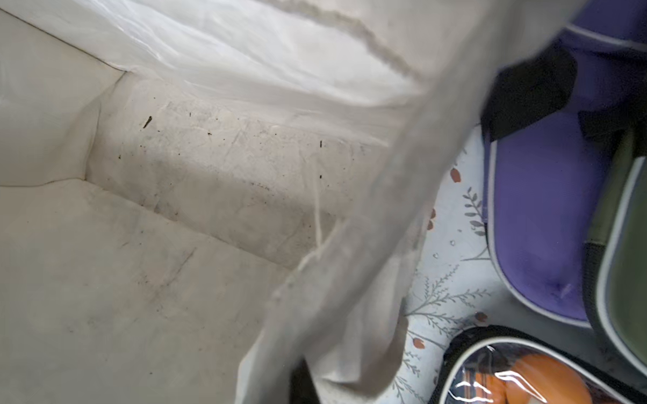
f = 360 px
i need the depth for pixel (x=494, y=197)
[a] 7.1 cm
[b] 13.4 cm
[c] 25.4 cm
c
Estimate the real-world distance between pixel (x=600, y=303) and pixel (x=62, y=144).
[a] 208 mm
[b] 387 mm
b
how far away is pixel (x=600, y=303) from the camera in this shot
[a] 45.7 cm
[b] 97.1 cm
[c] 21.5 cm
c
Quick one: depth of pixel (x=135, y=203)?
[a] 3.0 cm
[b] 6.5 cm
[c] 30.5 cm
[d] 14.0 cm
c
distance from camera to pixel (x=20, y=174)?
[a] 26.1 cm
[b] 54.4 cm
a
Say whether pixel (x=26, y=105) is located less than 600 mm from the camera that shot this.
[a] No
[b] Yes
b
